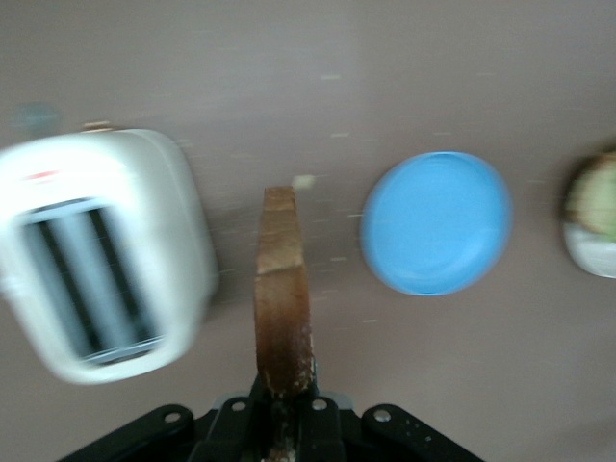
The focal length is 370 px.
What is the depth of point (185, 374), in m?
0.527
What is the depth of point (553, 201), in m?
0.542
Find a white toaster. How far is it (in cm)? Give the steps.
Pixel: (110, 274)
Opposite edges: (81, 133), (129, 377)
Size in pixels = sqrt((129 - 81)^2 + (377 - 133)^2) = 249 px
Actual size: about 21.7 cm
Distance from the camera = focal length * actual size / size in pixels = 370 * 21.7 / 249 = 32.2 cm
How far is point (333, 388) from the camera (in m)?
0.567
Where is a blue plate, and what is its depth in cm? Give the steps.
Pixel: (437, 218)
Opposite edges: (436, 152), (436, 295)
Size in pixels = 295 - 152 = 143 px
Actual size: about 19.8 cm
Distance from the camera = focal length * actual size / size in pixels = 370 * 19.8 / 143 = 51.2 cm
